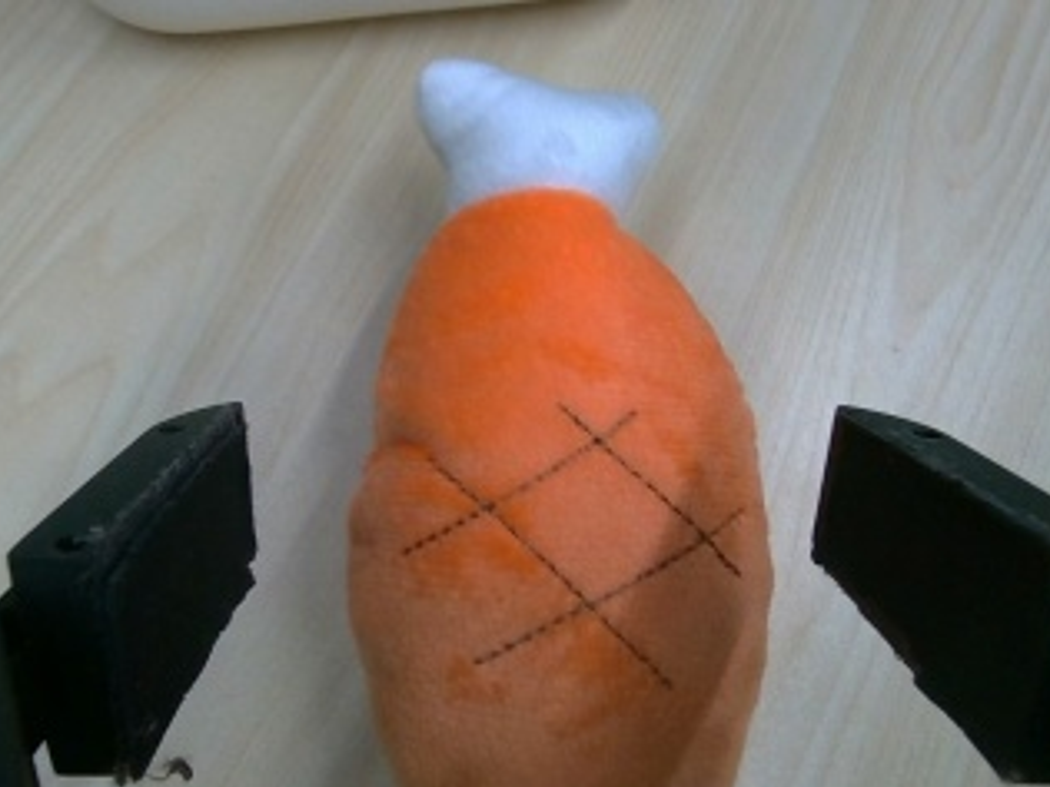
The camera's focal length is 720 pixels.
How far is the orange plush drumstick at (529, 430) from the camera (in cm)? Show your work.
Real span ≈ 5.9 cm
Edges: (377, 430), (752, 430)
Apparent span = 752 − 377 = 375 px
Depth = focal length × real span / apparent span = 720 × 5.9 / 375 = 11.3 cm
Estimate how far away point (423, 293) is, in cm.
12.7
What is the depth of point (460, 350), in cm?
11.7
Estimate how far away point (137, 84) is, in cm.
19.2
